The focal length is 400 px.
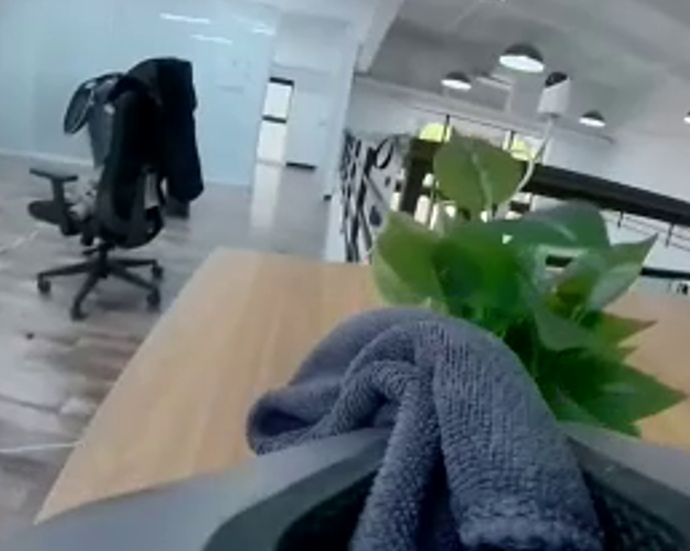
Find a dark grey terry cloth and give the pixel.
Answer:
[431, 474]

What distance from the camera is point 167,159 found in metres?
1.85

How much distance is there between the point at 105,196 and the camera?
1.71 meters

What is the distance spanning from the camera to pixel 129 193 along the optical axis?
179.7cm

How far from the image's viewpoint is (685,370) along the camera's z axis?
0.49 m
